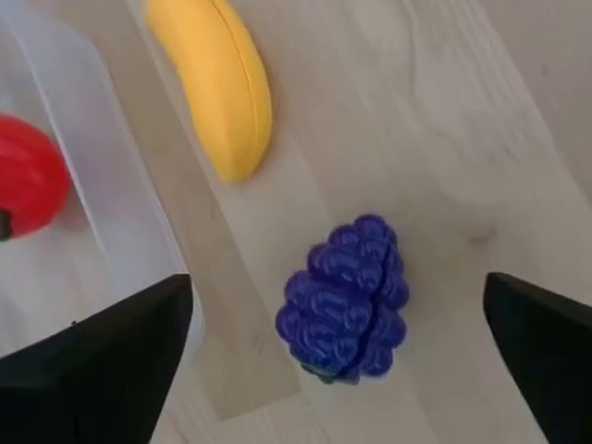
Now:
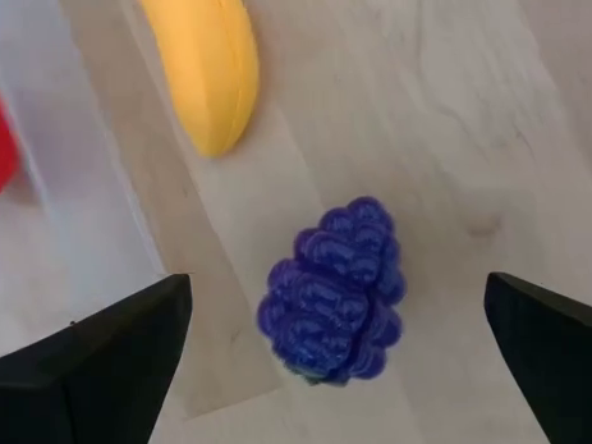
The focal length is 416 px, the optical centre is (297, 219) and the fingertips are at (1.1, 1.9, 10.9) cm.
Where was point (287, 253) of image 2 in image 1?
[301, 266]
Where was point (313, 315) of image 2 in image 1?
[325, 319]
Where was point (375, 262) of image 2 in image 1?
[378, 271]
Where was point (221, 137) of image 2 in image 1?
[242, 166]
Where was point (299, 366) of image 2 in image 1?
[313, 365]
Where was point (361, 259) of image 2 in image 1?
[366, 268]
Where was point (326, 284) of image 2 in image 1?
[336, 292]
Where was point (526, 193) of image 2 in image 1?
[517, 203]
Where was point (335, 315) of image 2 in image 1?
[344, 319]
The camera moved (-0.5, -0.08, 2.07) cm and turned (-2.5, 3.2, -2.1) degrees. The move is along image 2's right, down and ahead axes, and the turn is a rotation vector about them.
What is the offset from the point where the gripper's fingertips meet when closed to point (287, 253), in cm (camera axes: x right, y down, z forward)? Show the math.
Match in image 1: (301, 266)
Lens distortion: small, but the shift is too small to rely on once the turn is undone
Depth ≈ 18.4 cm
Right of the camera = (x − centre x) × depth ÷ focal length = (287 − 297) × 18.4 ÷ 416 = -0.4 cm
Down from the camera = (y − centre y) × depth ÷ focal length = (253 − 219) × 18.4 ÷ 416 = 1.5 cm
Offset = (right, down, depth) − fingertips = (-0.4, 1.5, 18.4) − (1.1, 1.9, 10.9) = (-1.5, -0.4, 7.5) cm
Is that point where the fingertips would close? no
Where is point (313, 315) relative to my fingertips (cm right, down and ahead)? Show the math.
Match in image 1: (325, 319)
Lens distortion: small
With the camera's turn undone = (325, 319) rotated by (2.5, -3.2, 2.1) degrees = (298, 300)
Parallax in x = 298 − 313 = -15 px
Pixels from centre = 298 − 297 = 1 px
Depth = (focal length × move right − pixels from centre × move ahead) ÷ parallax = (416 × (-0.5) − 1 × 2.07) ÷ (-15) = (-208 − 2.07) ÷ (-15) = -210.07 ÷ (-15) = 14.0 cm
Right of the camera = (x − centre x) × depth ÷ focal length = (313 − 297) × 14.0 ÷ 416 = 0.5 cm
Down from the camera = (y − centre y) × depth ÷ focal length = (315 − 219) × 14.0 ÷ 416 = 3.2 cm
Offset = (right, down, depth) − fingertips = (0.5, 3.2, 14.0) − (1.1, 1.9, 10.9) = (-0.6, 1.3, 3.1) cm
Is that point where the fingertips would close? no
